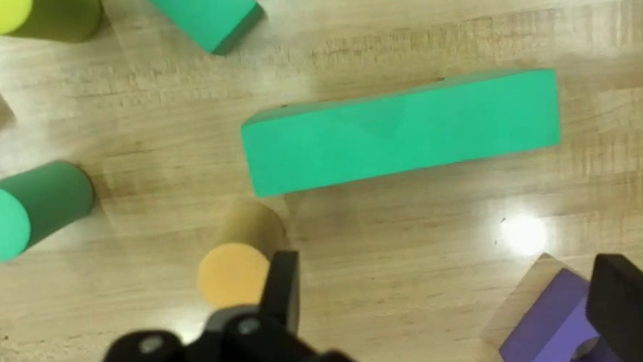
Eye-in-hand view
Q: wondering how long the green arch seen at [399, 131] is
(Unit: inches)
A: 5.9 in
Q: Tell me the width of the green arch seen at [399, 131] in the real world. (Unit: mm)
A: 37 mm
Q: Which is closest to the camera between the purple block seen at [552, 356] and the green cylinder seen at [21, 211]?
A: the green cylinder
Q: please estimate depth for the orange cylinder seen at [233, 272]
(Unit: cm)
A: 26.3 cm
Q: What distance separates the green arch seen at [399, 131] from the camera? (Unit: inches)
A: 10.0 in
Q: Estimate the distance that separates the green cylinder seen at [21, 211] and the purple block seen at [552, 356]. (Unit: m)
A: 0.307 m
